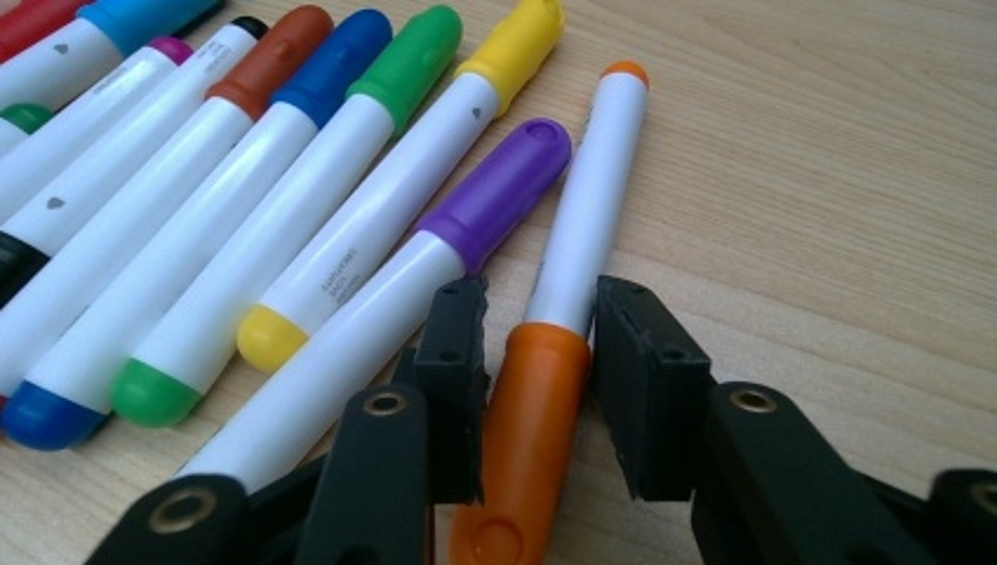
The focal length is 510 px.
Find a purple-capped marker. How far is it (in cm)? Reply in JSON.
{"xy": [271, 431], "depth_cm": 9.1}
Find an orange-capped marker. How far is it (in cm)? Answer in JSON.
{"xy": [499, 533], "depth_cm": 7.2}
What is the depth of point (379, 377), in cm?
10.1
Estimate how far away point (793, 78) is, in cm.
15.9
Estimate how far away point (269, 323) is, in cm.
10.1
